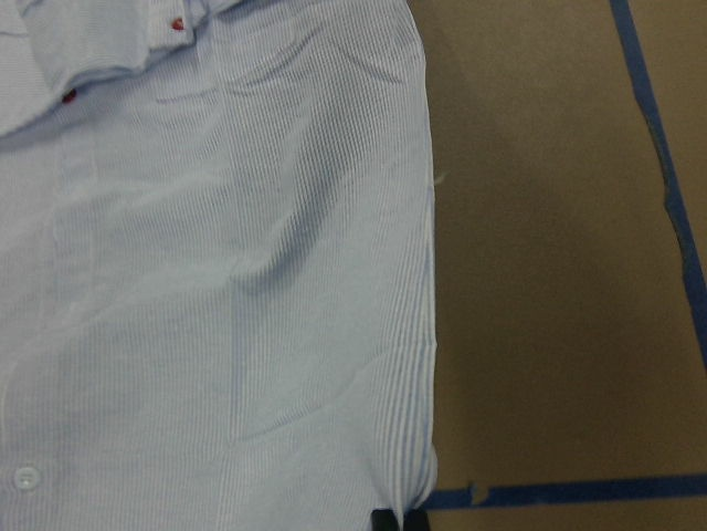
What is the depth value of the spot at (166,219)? 12.6 inches.
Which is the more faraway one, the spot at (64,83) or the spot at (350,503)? The spot at (64,83).
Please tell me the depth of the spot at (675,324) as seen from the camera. 10.4 inches.
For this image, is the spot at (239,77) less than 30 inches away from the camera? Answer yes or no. Yes.
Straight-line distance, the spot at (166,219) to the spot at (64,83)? 4.6 inches.
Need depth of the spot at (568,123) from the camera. 11.8 inches.
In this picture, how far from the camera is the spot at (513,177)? 11.9 inches.
